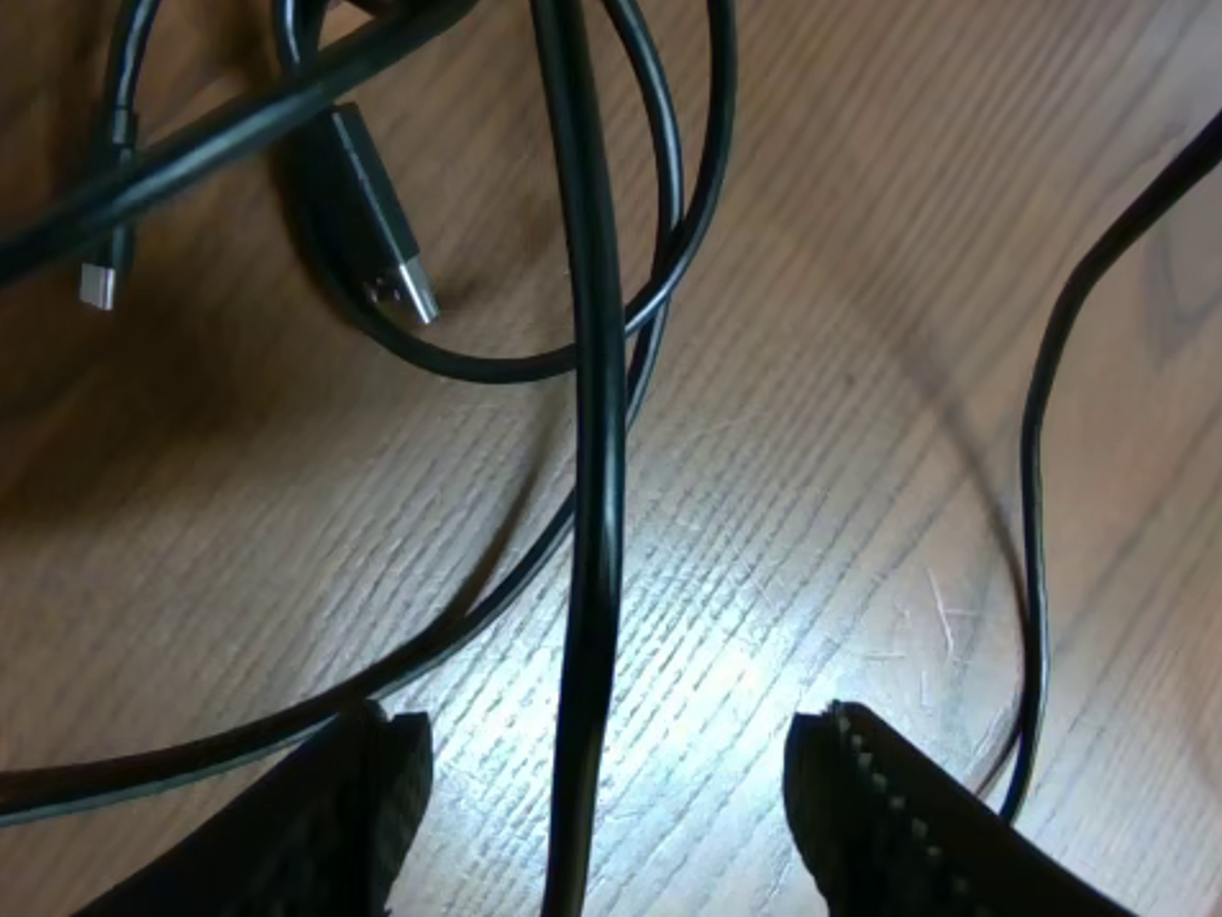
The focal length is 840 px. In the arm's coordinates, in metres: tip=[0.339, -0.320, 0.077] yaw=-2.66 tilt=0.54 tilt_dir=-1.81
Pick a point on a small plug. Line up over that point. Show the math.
Small plug: pixel (106, 265)
Spot straight below the gripper: (457, 596)
Error right in the picture ≈ -0.061 m
Error up in the picture ≈ 0.062 m
Picture right, in the arm's axes = (cos(yaw), sin(yaw)) = (cos(-2.66), sin(-2.66)) = (-0.886, -0.463)
Picture up, in the arm's axes = (-sin(yaw), cos(yaw)) = (0.463, -0.886)
Move = error right * picture right + error up * picture up = -0.061 * (-0.886, -0.463) + 0.062 * (0.463, -0.886) = (0.083, -0.027) m
New position = tip + move = (0.339, -0.320) + (0.083, -0.027) = (0.422, -0.347) m
Length of the move = sqrt(0.083^2 + (-0.027)^2) = 0.087 m
Lined up before the move (within 0.02 m)? 0.087 >= 0.02, so no
